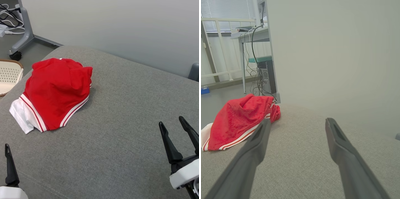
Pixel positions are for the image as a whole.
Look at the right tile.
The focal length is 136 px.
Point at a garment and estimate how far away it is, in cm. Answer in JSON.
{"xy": [240, 122], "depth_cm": 34.8}
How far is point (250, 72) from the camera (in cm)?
216.1
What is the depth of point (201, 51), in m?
1.780
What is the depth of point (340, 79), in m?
0.681
